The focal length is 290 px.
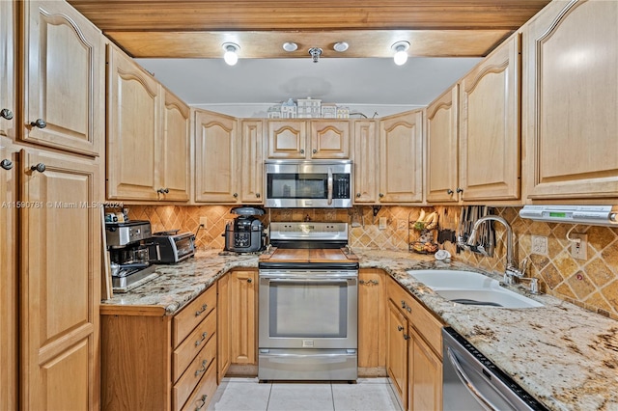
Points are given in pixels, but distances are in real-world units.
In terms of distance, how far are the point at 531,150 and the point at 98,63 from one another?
1853mm

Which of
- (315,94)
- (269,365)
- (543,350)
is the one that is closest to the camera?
(543,350)

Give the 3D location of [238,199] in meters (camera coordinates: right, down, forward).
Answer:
(-0.61, -0.05, 2.50)

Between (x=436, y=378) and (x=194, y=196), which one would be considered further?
(x=194, y=196)

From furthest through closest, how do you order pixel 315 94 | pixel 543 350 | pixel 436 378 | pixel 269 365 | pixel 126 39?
pixel 315 94, pixel 269 365, pixel 126 39, pixel 436 378, pixel 543 350

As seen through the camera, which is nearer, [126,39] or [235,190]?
[126,39]

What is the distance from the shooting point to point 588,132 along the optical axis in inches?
37.3

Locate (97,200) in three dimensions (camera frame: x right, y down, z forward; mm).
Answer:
(-894, -22, 1221)

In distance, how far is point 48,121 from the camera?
0.98 meters

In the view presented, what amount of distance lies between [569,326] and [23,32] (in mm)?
2075

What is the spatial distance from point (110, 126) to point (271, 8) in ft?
3.06

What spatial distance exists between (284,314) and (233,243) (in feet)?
2.51

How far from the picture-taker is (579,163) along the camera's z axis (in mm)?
974

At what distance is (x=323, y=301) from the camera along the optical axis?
215cm

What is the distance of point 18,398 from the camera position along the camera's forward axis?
0.89 meters

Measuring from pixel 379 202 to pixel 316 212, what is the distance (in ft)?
2.07

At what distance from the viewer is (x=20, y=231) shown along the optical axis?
0.89 m

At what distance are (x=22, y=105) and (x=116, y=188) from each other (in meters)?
0.53

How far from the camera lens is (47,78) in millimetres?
975

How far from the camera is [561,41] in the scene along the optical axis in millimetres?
1062

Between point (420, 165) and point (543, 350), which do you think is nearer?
point (543, 350)

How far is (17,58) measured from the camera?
0.88 meters

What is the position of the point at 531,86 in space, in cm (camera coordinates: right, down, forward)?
(91, -49, 119)
